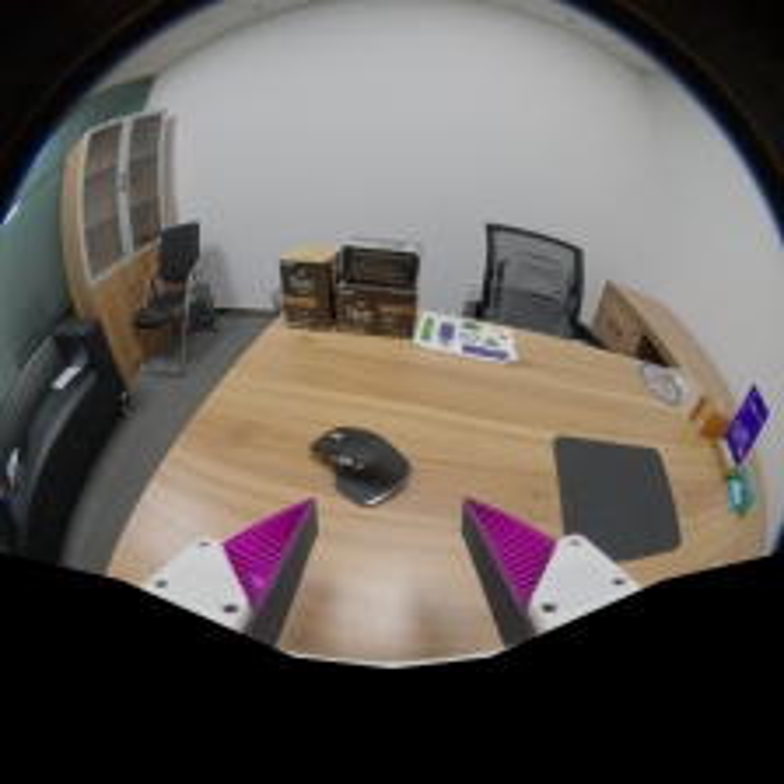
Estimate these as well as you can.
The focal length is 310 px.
the dark grey computer mouse z-depth	0.352 metres
width (the dark grey computer mouse)	0.098 metres
